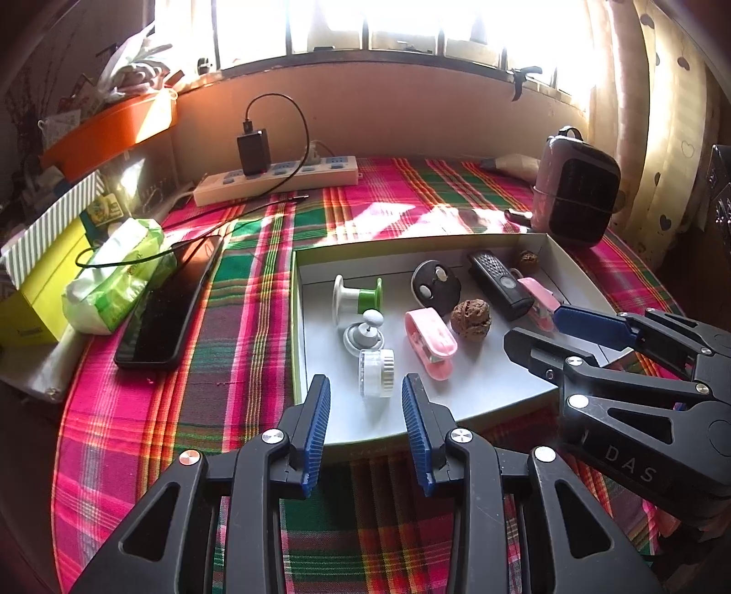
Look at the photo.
Q1. Could you estimate how far the spot at (x=469, y=347) is from the camera?
1) 310 mm 2) 186 mm
A1. 2

Q2. Please determine whether the spot at (x=317, y=122) is closer to the camera than the spot at (x=442, y=264).
1) No 2) Yes
A2. 1

Q3. How far back from the lens is the spot at (x=523, y=194)?
1) 790 mm 2) 391 mm
A3. 2

Q4. If you measured straight from the spot at (x=469, y=347) to the spot at (x=317, y=122) with a ruler, what would you get?
1) 971 mm 2) 1979 mm 3) 476 mm
A4. 3

Q5. Compute the depth of the spot at (x=544, y=266) in camera coordinates.
1) 425 mm 2) 142 mm 3) 82 mm 4) 245 mm
A5. 4

Q6. Give me the depth of the spot at (x=377, y=298).
1) 180 mm 2) 118 mm
A6. 1

Q7. Guess how far the spot at (x=261, y=138) is from the lens.
1) 693 mm 2) 476 mm 3) 327 mm 4) 1008 mm
A7. 3

